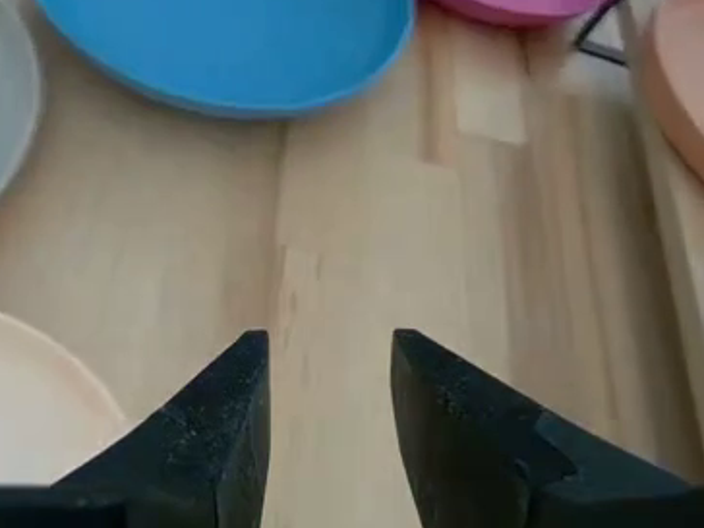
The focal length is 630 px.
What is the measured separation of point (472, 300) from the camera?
296 mm

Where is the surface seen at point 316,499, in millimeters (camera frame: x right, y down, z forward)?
(-14, 86, 232)

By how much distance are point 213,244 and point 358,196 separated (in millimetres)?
77

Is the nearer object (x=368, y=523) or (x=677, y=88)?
(x=368, y=523)

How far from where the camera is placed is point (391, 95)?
1.112 feet

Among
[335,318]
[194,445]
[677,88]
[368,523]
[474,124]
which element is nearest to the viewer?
[194,445]

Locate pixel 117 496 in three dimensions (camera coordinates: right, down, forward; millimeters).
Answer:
(-13, 13, 34)

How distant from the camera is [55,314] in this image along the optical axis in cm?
22.6

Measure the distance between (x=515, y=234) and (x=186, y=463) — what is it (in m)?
0.28

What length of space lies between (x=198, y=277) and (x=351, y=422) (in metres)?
0.09

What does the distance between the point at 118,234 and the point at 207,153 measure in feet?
0.19

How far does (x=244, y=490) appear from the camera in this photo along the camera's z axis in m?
0.07

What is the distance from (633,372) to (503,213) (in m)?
0.10

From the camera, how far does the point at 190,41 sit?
0.30 meters

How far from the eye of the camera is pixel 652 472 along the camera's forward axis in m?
0.07

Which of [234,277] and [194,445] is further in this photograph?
[234,277]

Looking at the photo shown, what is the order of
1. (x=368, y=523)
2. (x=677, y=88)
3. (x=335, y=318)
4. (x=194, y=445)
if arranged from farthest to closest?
(x=677, y=88), (x=335, y=318), (x=368, y=523), (x=194, y=445)

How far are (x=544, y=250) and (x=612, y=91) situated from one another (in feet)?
0.47

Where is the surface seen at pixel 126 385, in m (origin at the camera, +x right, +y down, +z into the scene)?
(-0.083, 0.045, 0.225)

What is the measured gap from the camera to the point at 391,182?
0.31 metres

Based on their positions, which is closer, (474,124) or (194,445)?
(194,445)

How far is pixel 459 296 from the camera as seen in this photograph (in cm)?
29.5

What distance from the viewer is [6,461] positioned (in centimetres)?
19.6
